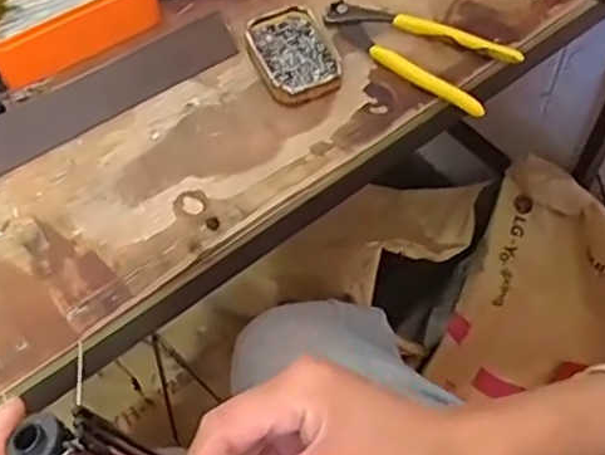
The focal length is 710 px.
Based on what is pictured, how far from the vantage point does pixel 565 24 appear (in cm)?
58.0

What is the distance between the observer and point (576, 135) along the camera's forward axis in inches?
39.22

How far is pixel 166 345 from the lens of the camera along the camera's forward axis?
1.216 meters

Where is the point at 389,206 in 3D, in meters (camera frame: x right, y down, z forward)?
(0.135, -0.032, 1.085)

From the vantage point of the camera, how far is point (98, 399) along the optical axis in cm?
115.4

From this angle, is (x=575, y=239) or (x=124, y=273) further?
(x=575, y=239)

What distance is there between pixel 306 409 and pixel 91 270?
0.237 metres

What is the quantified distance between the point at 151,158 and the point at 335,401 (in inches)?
11.42

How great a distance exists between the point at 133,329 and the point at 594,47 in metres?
0.683

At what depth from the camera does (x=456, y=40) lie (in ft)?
1.848

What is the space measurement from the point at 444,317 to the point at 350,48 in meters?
0.575

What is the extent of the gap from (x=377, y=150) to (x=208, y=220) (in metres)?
0.141

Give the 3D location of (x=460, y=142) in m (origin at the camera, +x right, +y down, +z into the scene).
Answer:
(0.264, -0.142, 1.173)

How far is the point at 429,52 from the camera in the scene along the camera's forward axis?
56.7 centimetres

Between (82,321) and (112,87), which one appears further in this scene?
(112,87)

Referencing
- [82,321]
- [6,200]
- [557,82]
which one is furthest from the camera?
[557,82]

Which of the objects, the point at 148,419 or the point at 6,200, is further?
the point at 148,419

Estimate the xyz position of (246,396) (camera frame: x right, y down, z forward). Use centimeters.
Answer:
(-2.4, 7.3, 30.5)

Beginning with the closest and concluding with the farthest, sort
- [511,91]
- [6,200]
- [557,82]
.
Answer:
1. [6,200]
2. [557,82]
3. [511,91]

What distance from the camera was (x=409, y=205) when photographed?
3.537ft

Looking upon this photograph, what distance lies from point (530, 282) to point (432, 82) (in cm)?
58.1

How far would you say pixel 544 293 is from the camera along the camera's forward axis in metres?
1.041

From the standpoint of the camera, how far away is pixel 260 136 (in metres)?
0.541
